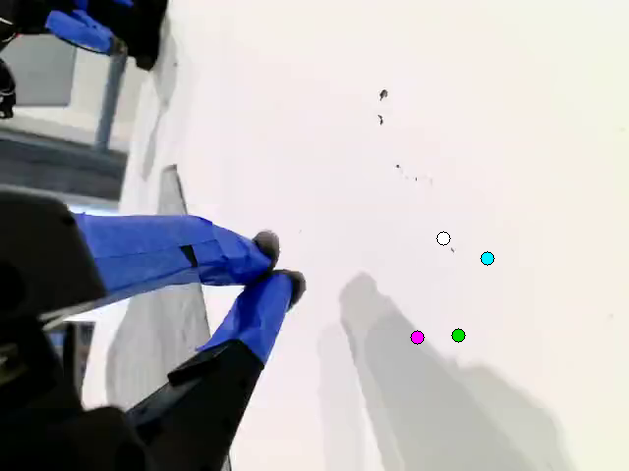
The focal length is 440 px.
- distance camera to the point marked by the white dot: 12.6 cm
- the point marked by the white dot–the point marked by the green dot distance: 2.7 cm
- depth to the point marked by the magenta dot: 12.8 cm
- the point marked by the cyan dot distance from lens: 11.3 cm
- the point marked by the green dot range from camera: 11.7 cm
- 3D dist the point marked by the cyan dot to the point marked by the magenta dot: 3.1 cm
